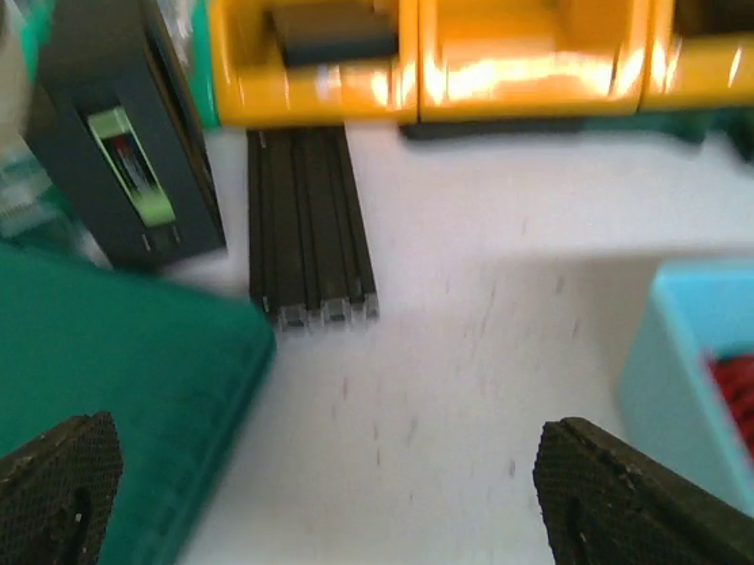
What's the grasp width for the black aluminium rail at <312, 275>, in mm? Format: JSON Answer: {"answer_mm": 58}
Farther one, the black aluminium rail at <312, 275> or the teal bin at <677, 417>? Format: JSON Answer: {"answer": "black aluminium rail"}
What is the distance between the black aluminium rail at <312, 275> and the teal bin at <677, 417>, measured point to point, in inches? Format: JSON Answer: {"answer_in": 6.1}
